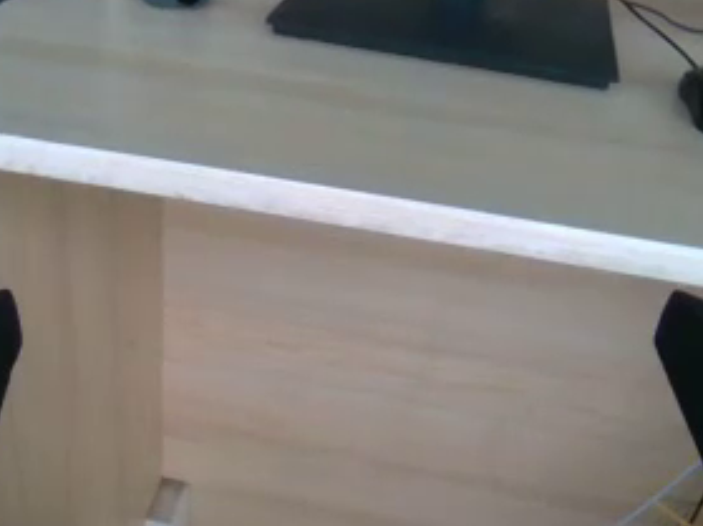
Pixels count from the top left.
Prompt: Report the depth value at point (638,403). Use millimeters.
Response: 935 millimetres

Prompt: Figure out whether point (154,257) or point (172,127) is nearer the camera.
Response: point (172,127)

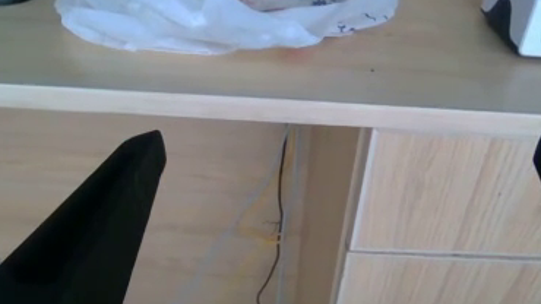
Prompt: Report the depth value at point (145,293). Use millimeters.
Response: 1178 millimetres

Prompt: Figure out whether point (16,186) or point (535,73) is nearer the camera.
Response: point (535,73)

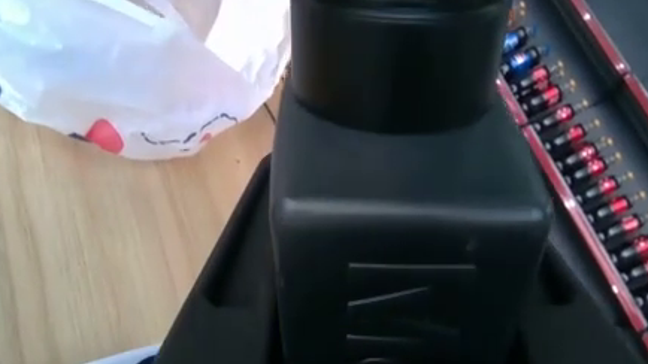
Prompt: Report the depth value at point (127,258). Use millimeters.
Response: 231 millimetres

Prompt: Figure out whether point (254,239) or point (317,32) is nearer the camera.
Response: point (317,32)

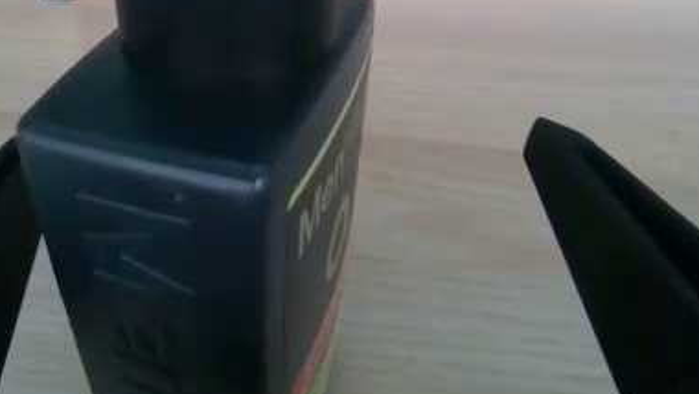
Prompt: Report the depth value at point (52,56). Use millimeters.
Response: 265 millimetres

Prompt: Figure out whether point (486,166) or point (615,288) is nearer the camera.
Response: point (615,288)

